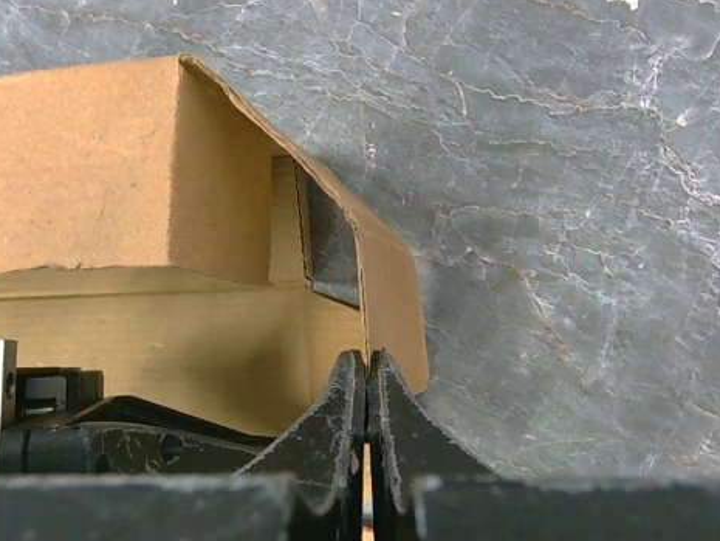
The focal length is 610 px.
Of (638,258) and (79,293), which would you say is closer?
(638,258)

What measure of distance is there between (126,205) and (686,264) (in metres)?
0.181

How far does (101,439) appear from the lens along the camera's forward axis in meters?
0.135

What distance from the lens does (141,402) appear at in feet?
0.691

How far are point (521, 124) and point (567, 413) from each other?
0.106m

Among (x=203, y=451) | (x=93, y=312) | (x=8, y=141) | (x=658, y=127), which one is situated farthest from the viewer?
(x=93, y=312)

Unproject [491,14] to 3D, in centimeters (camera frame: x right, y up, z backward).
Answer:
(4.7, 9.1, -21.7)

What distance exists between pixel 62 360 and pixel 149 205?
139 millimetres

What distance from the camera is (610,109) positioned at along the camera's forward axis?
211 millimetres

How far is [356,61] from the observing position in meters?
0.227

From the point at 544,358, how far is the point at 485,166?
7.3 cm

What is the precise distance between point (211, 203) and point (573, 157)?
12.8 centimetres

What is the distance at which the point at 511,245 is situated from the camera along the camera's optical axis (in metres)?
0.219

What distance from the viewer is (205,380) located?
23.9 centimetres

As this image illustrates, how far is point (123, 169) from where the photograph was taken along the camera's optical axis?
14.3 cm

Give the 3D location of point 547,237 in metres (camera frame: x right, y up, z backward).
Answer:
(0.067, 0.012, -0.216)

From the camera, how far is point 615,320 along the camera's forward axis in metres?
0.213

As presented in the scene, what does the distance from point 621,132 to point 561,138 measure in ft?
0.067

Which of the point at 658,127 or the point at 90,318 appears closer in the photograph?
the point at 658,127

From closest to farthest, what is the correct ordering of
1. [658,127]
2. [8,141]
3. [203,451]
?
1. [8,141]
2. [203,451]
3. [658,127]

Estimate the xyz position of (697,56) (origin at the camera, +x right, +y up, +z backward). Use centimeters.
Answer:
(11.5, 7.3, -20.5)

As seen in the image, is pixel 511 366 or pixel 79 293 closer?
pixel 511 366

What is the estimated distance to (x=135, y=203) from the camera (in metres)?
0.142
